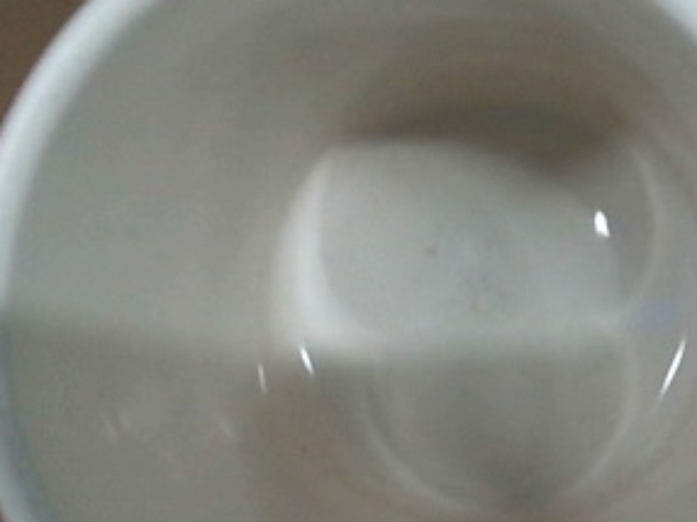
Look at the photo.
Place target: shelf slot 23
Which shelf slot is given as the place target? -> The place target is shelf slot 23.
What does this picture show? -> It shows a blurry close-up view into a shiny, whitish round container that looks like a cup or mug, with shadows and bright reflections inside.
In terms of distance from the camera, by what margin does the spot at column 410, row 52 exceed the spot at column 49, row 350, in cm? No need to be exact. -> Approx. 4 centimetres
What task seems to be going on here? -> The camera seems to be looking into or moving over a round container, but the exact task isn't clear.
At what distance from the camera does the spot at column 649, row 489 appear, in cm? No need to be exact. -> Approx. 15 centimetres
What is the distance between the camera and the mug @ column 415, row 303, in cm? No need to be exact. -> Approx. 18 centimetres
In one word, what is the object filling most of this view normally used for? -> Drinking
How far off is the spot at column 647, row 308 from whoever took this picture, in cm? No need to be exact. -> Approx. 16 centimetres
